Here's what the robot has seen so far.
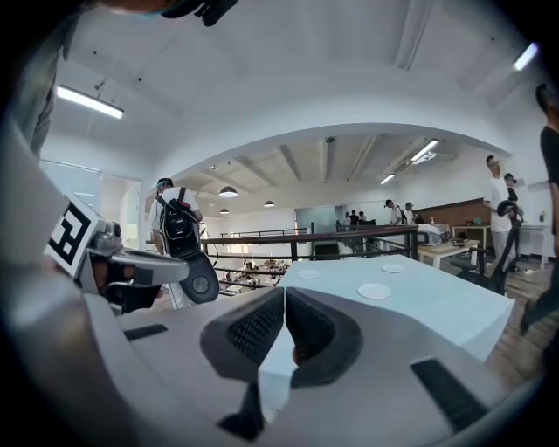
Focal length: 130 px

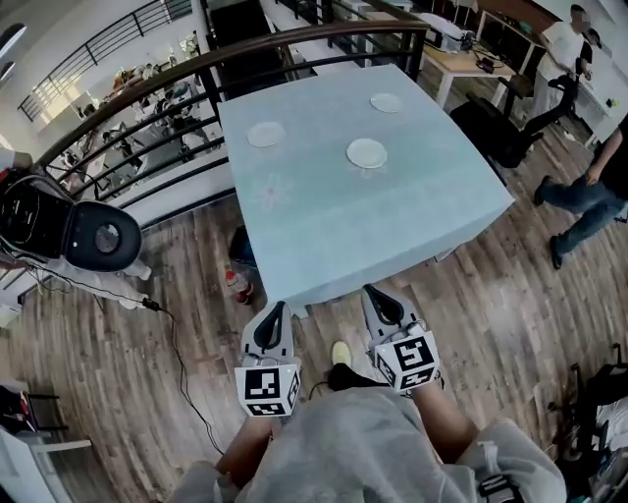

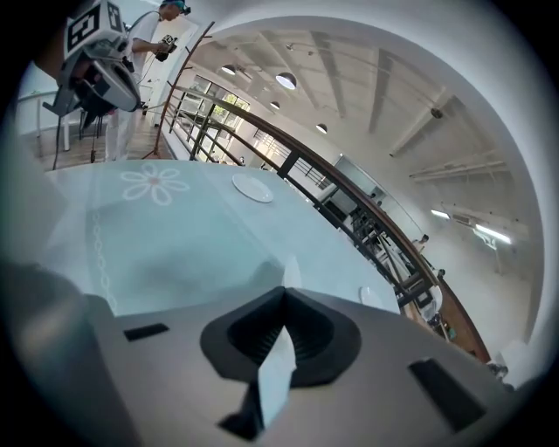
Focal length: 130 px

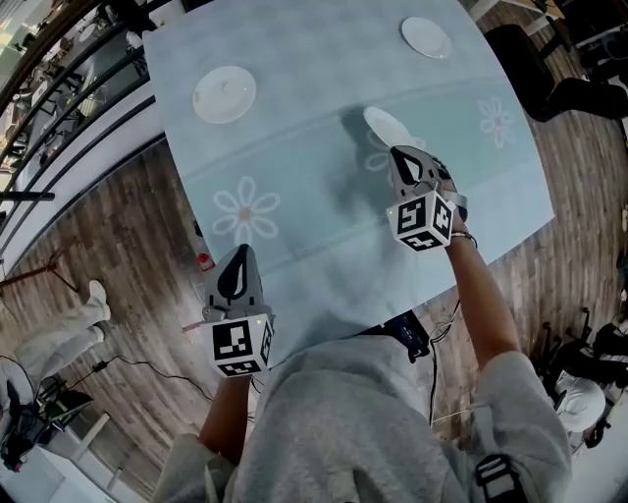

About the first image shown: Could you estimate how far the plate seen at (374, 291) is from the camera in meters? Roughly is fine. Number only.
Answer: 0.5
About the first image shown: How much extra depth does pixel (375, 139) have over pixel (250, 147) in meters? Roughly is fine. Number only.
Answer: 1.4
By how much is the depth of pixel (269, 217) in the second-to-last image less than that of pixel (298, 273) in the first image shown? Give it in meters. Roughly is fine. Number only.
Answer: 0.4
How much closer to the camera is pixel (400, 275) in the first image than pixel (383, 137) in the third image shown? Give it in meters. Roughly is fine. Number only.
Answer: 3.5
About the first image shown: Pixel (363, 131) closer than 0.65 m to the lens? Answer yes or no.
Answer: no
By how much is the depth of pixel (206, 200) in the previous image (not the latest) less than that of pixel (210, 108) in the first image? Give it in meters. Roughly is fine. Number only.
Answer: 1.4
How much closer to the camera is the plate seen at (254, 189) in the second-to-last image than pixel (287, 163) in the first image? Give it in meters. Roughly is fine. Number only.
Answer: 4.6
